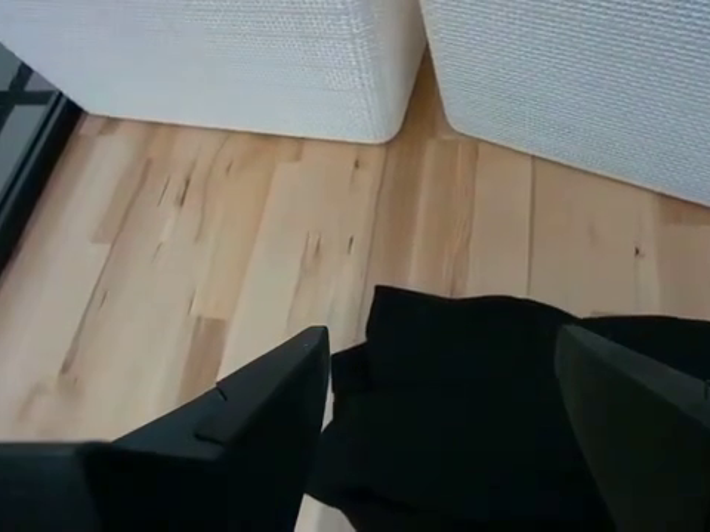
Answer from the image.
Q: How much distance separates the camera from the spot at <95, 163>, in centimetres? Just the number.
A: 48.4
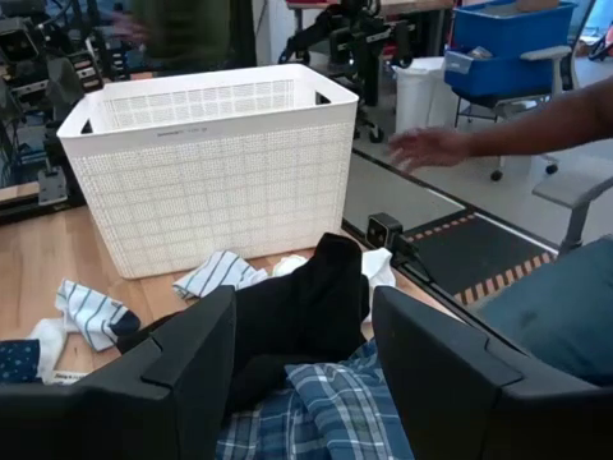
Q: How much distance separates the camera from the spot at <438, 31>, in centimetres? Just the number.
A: 320.9
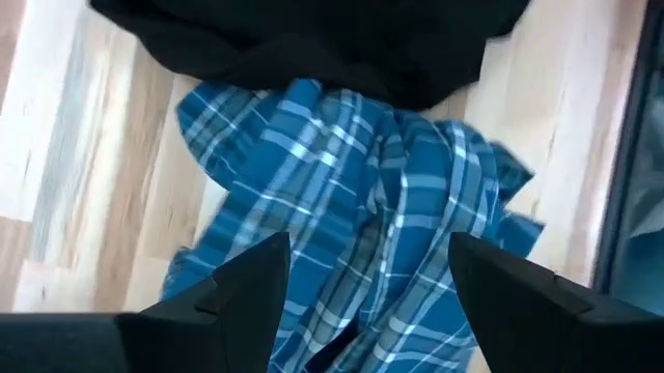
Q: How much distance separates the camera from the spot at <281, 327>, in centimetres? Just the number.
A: 15.9
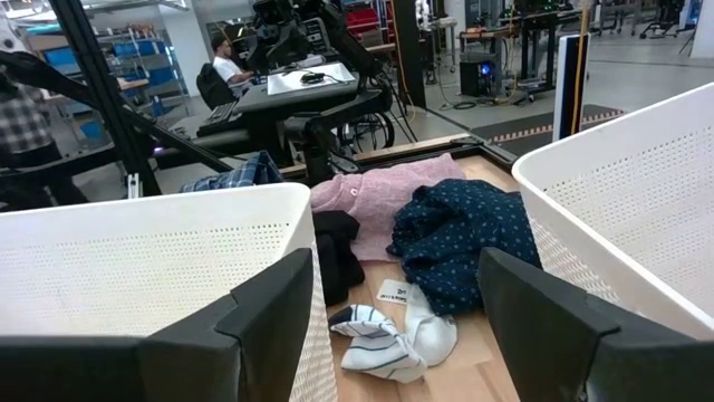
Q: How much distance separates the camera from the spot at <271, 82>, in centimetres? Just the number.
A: 129.5
